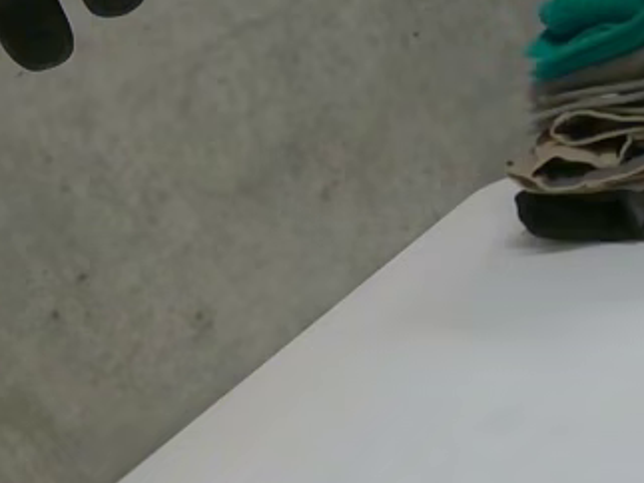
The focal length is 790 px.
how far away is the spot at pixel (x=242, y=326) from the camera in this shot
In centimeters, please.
approximately 77.8 centimeters
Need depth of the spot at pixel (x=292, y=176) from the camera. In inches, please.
approximately 32.7 inches
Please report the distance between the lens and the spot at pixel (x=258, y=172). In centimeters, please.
approximately 80.5 centimeters
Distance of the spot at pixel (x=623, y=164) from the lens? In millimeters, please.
approximately 599 millimeters
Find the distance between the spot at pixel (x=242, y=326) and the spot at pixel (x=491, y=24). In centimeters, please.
approximately 55.1 centimeters
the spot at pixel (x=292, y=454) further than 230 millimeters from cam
yes
